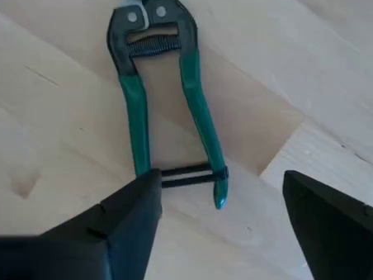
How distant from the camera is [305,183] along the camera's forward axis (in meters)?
0.09

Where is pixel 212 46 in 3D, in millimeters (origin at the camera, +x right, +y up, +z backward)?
(14, 49, -140)

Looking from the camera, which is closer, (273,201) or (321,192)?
(321,192)

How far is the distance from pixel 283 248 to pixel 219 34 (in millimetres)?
138

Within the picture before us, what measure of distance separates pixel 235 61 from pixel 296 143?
0.06m

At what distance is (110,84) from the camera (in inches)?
5.82

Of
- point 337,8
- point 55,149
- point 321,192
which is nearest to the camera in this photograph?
point 321,192

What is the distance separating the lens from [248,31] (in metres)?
0.14

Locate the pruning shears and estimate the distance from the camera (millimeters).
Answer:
(192, 87), 138 millimeters

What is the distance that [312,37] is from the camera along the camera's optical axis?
0.14 meters

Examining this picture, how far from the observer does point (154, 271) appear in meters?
0.18

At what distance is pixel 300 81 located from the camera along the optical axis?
142 mm

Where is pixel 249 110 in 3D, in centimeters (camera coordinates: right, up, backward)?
(3.5, 1.7, -14.8)

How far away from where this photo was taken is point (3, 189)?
0.555 feet

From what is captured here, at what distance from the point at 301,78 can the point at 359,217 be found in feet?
0.31

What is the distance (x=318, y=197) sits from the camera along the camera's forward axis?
0.08 metres

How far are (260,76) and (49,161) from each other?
0.13m

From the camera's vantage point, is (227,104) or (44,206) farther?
(44,206)
